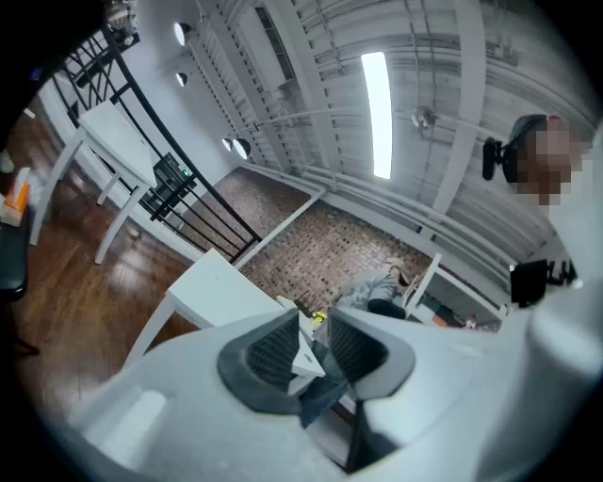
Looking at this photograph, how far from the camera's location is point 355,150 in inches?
73.79

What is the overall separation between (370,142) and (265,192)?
2564 mm

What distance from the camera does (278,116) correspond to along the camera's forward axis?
235.2cm

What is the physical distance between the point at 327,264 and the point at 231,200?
3.327 metres

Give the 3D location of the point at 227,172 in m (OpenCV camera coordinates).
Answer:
(-2.896, -2.530, 4.666)

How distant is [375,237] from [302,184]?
1.955 metres

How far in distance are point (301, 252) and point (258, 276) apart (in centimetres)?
75.4

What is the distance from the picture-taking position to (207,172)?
4202 millimetres

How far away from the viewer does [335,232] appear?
2109 mm

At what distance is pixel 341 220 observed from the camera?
7.213ft

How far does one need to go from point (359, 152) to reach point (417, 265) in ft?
5.810

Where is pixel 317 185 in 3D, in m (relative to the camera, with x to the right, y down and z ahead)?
(0.251, -1.028, 2.592)

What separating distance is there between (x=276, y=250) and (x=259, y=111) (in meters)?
2.855

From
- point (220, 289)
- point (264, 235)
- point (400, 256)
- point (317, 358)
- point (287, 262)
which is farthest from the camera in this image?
point (264, 235)

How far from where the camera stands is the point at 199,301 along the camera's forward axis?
0.420 m

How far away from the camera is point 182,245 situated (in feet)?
4.996

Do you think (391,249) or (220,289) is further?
(391,249)

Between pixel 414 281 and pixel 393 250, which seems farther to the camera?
pixel 393 250

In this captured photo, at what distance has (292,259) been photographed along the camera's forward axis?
209.6 centimetres

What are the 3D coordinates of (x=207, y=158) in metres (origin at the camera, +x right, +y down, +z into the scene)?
(-3.325, -2.798, 3.929)

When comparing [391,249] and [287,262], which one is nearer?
[391,249]

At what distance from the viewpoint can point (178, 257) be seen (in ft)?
4.707

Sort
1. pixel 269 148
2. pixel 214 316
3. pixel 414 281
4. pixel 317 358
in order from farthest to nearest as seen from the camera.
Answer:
1. pixel 269 148
2. pixel 414 281
3. pixel 317 358
4. pixel 214 316
